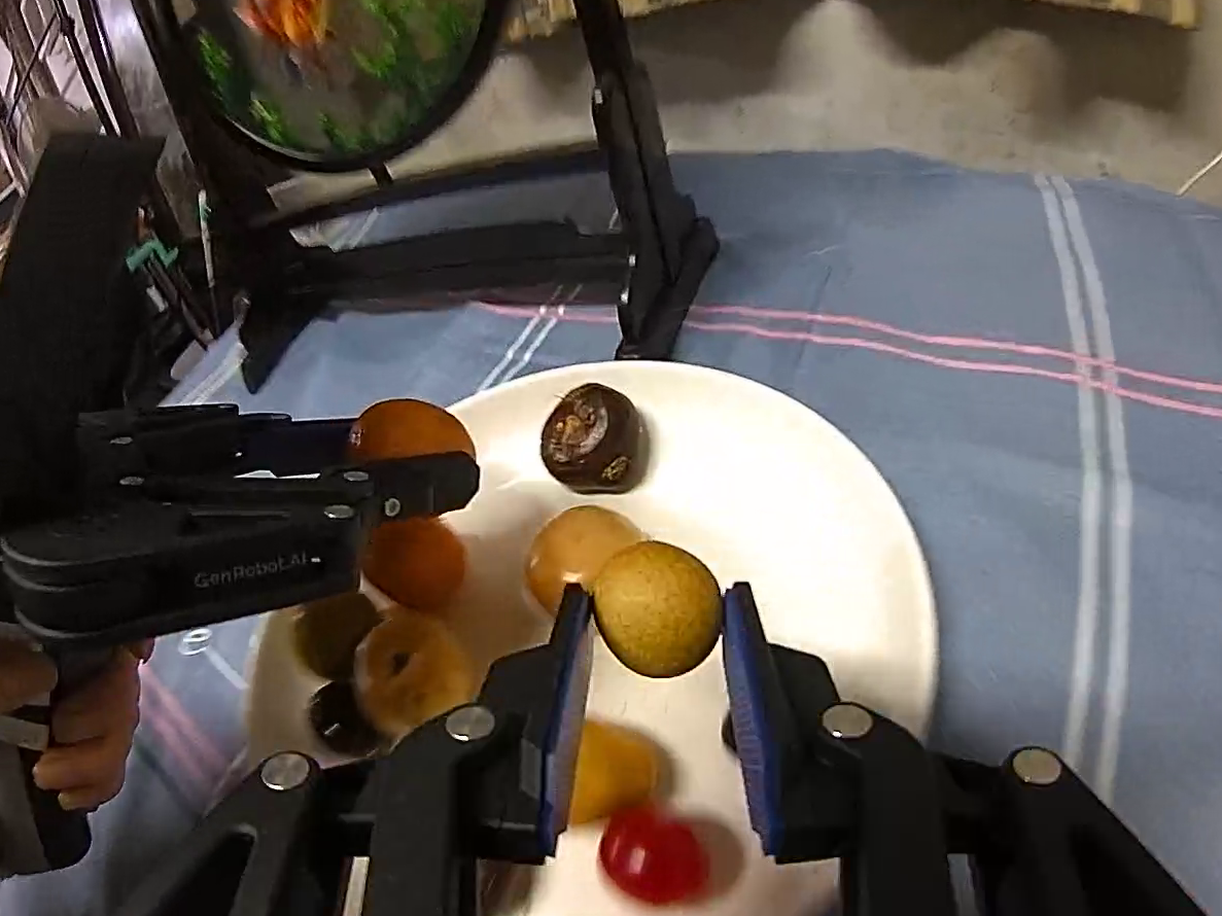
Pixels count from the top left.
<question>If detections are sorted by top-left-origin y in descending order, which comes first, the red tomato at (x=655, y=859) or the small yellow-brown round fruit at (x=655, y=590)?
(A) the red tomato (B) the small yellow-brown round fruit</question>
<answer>(A)</answer>
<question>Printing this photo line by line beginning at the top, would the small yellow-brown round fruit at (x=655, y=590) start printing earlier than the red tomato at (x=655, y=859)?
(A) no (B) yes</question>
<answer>(B)</answer>
